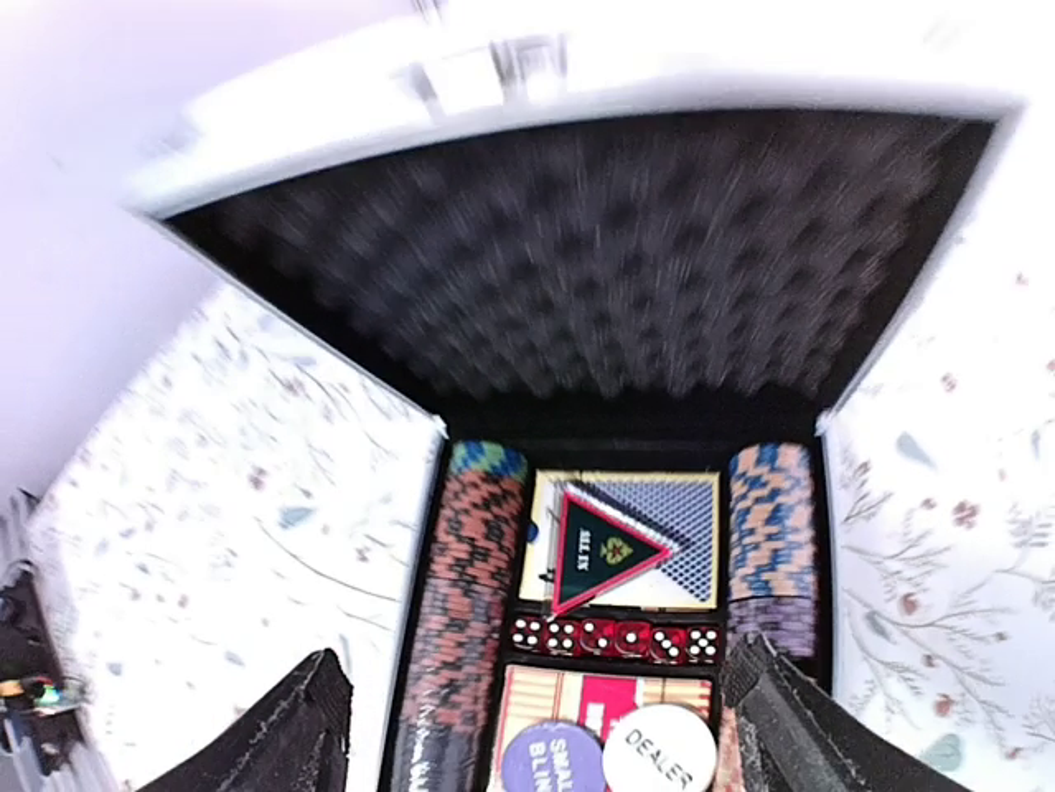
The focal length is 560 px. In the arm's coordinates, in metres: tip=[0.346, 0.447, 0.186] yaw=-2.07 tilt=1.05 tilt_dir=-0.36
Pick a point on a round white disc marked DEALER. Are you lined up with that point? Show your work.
Round white disc marked DEALER: at (661, 749)
Where the gripper would land if lowered straight down: (621, 703)
Offset right in the picture: about 0.016 m
Offset up in the picture: about -0.022 m
Picture right, in the arm's axes = (cos(yaw), sin(yaw)) = (cos(-2.07), sin(-2.07)) = (-0.479, -0.878)
Picture up, in the arm's axes = (-sin(yaw), cos(yaw)) = (0.878, -0.479)
Move = offset right * picture right + offset up * picture up = 0.016 * (-0.479, -0.878) + (-0.022) * (0.878, -0.479) = (-0.027, -0.004) m
Target = tip + move = (0.346, 0.447) + (-0.027, -0.004) = (0.319, 0.443) m
Distance to move = sqrt((-0.027)^2 + (-0.004)^2) = 0.027 m
Lined up (within 0.02 m)? 0.027 >= 0.02, so no
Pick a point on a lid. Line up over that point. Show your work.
Lid: at (581, 218)
Where the gripper would land if lowered straight down: (621, 703)
Offset right in the picture: about 0.017 m, after correcting for the viewing angle (in raw pixels, the point is left of the landing spot)
Offset up in the picture: about 0.105 m
Picture right, in the arm's axes = (cos(yaw), sin(yaw)) = (cos(-2.07), sin(-2.07)) = (-0.479, -0.878)
Picture up, in the arm's axes = (-sin(yaw), cos(yaw)) = (0.878, -0.479)
Move = offset right * picture right + offset up * picture up = 0.017 * (-0.479, -0.878) + 0.105 * (0.878, -0.479) = (0.084, -0.065) m
Target = tip + move = (0.346, 0.447) + (0.084, -0.065) = (0.430, 0.382) m
Distance to move = sqrt(0.084^2 + (-0.065)^2) = 0.106 m
Lined up to begin with (within 0.02 m)? 0.106 >= 0.02, so no
